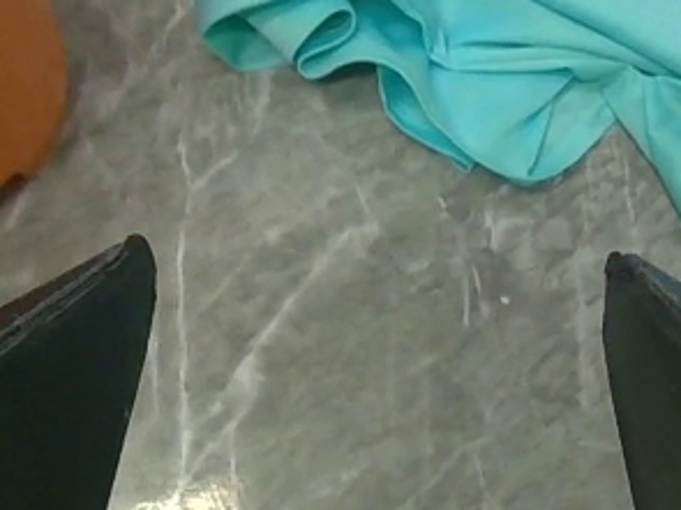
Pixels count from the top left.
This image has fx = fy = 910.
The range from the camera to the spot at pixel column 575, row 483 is 38.9 cm.
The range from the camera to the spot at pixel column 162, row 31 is 46.7 cm.
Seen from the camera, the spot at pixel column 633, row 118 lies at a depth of 44.3 cm.
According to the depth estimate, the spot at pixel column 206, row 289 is 41.6 cm from the camera.
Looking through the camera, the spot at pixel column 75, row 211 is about 42.8 cm away.
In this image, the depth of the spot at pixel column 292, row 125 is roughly 44.9 cm.
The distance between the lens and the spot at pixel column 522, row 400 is 40.2 cm.
